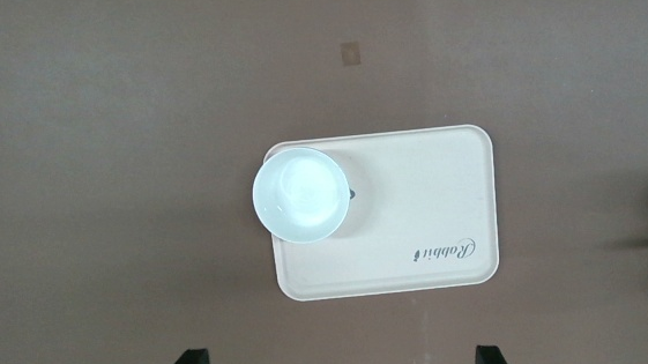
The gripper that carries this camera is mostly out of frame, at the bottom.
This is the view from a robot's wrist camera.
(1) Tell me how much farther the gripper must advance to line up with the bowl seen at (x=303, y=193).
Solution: The bowl seen at (x=303, y=193) is 0.431 m ahead.
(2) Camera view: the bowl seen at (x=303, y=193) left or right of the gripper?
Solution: Pretty sure it's left.
